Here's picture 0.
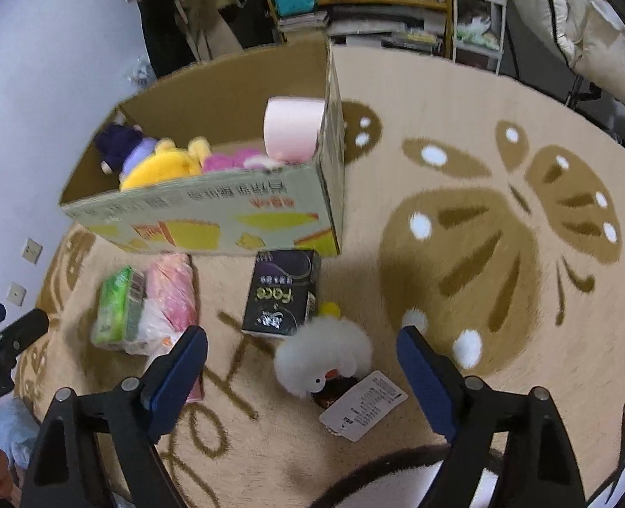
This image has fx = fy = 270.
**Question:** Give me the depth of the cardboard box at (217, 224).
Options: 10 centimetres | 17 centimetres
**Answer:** 17 centimetres

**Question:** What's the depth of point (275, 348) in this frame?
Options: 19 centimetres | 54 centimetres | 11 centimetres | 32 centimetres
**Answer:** 19 centimetres

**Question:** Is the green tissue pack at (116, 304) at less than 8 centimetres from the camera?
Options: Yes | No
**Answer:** No

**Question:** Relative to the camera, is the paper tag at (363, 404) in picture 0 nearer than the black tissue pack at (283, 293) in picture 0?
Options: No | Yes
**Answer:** Yes

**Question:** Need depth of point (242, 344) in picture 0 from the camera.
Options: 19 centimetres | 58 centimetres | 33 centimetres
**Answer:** 19 centimetres

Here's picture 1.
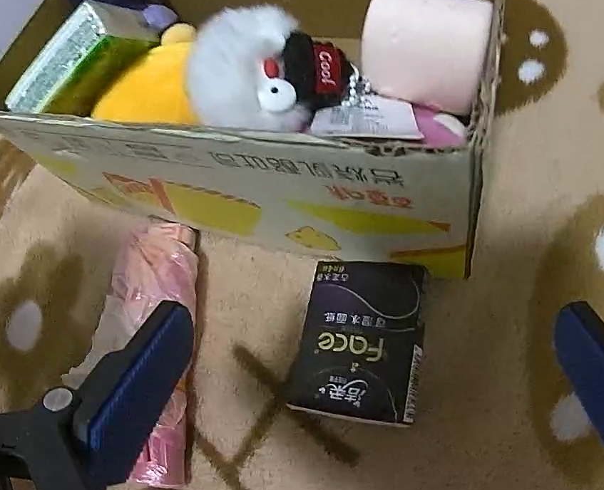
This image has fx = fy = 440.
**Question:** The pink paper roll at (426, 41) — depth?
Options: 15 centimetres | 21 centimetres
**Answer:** 15 centimetres

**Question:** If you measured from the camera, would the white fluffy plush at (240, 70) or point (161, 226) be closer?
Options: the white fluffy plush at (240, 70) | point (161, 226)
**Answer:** the white fluffy plush at (240, 70)

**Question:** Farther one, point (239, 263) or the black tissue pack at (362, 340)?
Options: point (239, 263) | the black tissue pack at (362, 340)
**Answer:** point (239, 263)

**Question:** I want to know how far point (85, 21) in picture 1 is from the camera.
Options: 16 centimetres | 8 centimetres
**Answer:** 16 centimetres

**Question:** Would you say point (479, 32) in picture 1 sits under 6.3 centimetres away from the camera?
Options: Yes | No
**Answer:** No

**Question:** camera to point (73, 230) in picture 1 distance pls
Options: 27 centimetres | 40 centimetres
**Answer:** 27 centimetres

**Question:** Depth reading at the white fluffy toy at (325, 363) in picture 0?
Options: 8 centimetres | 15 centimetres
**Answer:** 15 centimetres

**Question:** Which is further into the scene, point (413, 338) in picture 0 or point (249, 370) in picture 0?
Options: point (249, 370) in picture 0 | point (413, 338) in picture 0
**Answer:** point (249, 370) in picture 0

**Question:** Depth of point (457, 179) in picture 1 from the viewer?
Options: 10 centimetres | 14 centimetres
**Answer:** 10 centimetres

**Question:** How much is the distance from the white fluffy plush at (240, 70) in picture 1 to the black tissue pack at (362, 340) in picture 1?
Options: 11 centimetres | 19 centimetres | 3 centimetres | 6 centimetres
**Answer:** 11 centimetres

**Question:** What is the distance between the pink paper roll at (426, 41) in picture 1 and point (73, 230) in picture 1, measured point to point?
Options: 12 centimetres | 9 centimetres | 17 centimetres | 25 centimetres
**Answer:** 25 centimetres

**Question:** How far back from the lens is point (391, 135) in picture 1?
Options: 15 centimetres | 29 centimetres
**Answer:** 15 centimetres

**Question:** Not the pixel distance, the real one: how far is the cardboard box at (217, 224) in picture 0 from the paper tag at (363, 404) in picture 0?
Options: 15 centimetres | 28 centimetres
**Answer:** 15 centimetres

